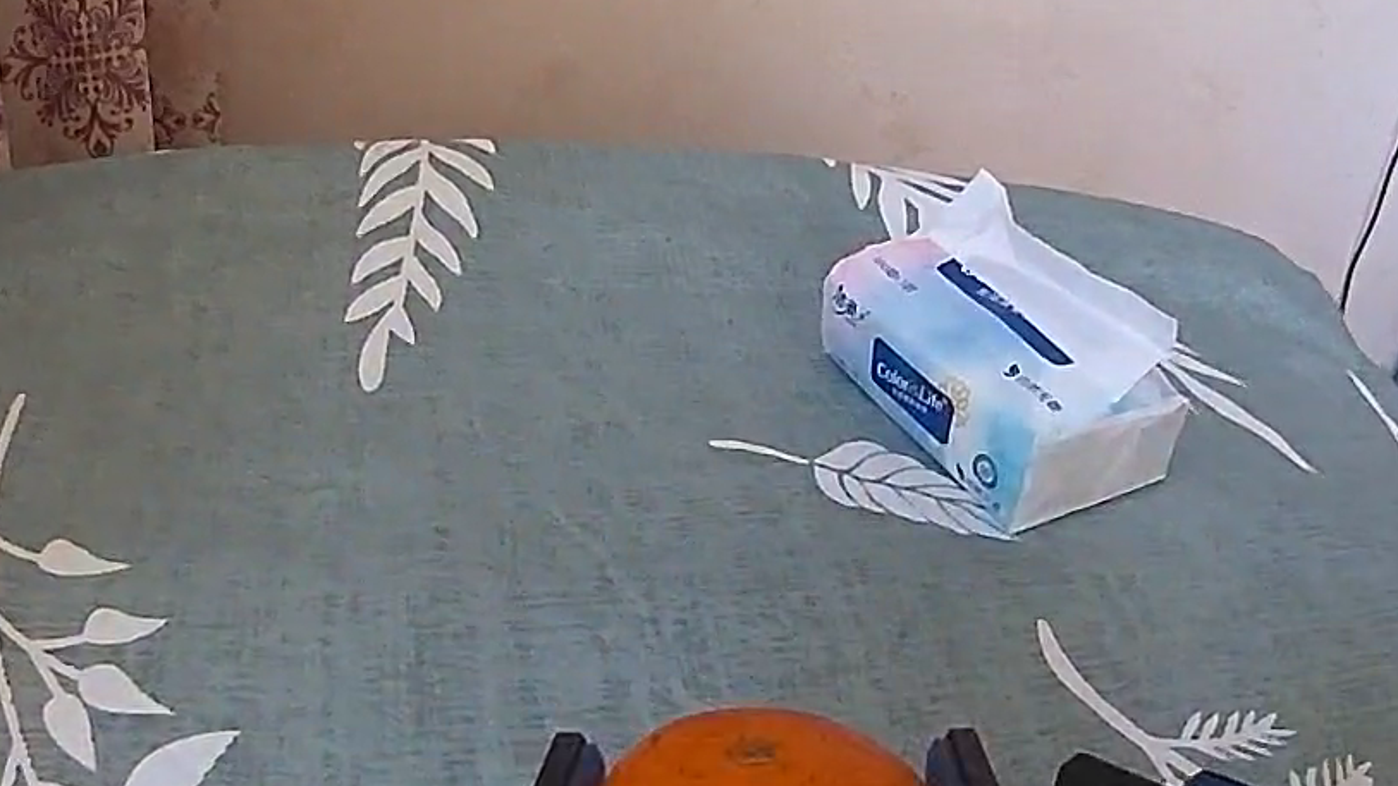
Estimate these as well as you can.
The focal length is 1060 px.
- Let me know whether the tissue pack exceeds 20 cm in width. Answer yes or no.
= no
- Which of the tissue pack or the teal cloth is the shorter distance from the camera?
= teal cloth
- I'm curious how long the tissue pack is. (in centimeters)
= 14.4
